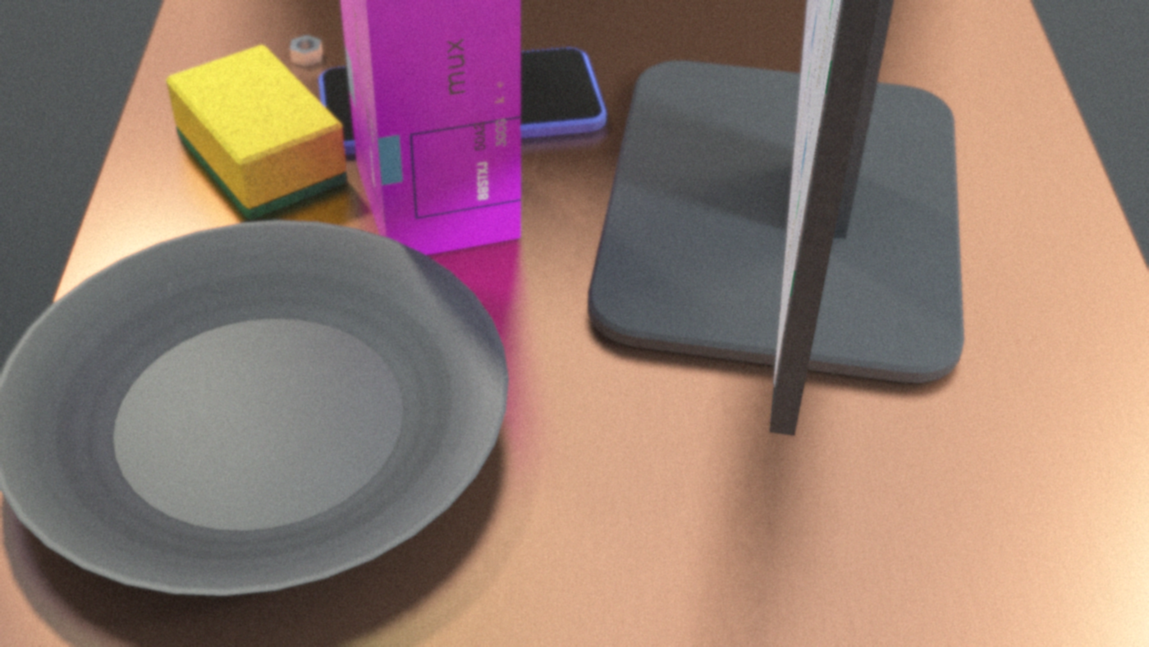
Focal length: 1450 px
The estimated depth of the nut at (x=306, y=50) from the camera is 79.7 centimetres.
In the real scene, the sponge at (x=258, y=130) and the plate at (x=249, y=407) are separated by 15.5 centimetres, point to point.
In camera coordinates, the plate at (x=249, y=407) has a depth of 61.2 centimetres.
